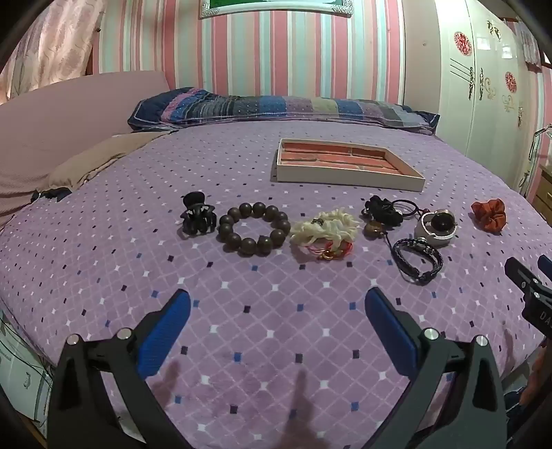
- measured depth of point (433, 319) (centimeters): 16
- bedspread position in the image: (276, 327)
